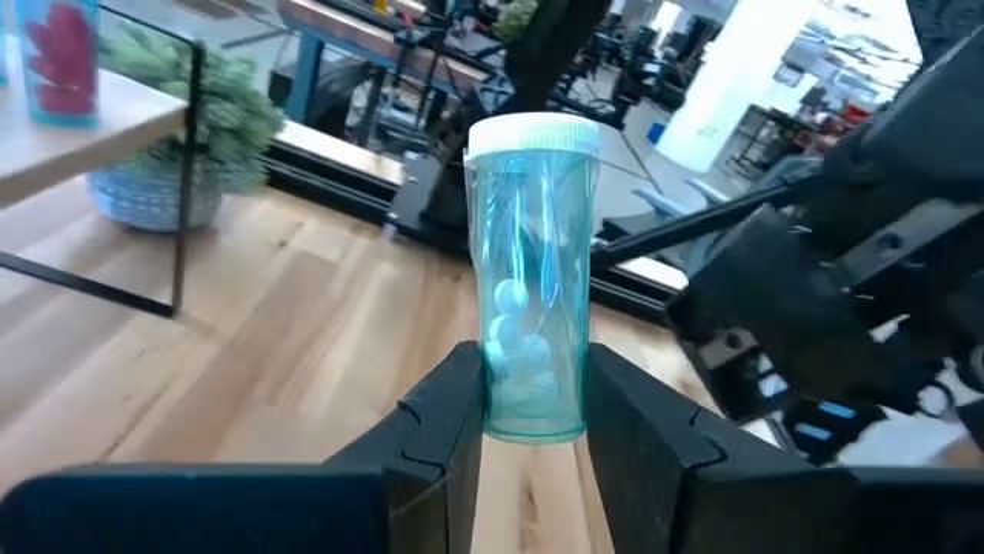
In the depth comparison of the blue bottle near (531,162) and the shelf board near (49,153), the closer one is the blue bottle.
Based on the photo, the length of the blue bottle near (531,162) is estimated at 6.4 cm.
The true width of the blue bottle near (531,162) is 2.3 cm.
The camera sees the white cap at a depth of 9.5 cm.
